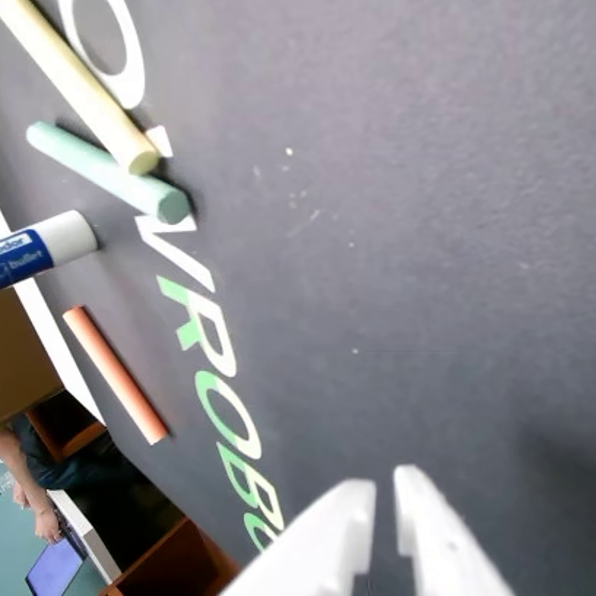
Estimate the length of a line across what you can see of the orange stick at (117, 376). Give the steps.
Actual size ≈ 8.0 cm
Endpoints: (71, 309), (160, 438)
Apparent size = √((160 − 71)² + (438 − 309)²) = 157 px
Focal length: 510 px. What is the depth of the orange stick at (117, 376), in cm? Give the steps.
Distance = focal length × actual size ÷ apparent size = 510 × 8.0 ÷ 157 = 26.0 cm
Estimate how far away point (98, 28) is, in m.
0.13
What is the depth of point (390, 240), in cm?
9.5
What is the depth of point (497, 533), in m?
0.11
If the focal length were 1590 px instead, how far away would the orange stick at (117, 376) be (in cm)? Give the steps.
Distance = focal length × actual size ÷ apparent size = 1590 × 8.0 ÷ 157 = 81.0 cm
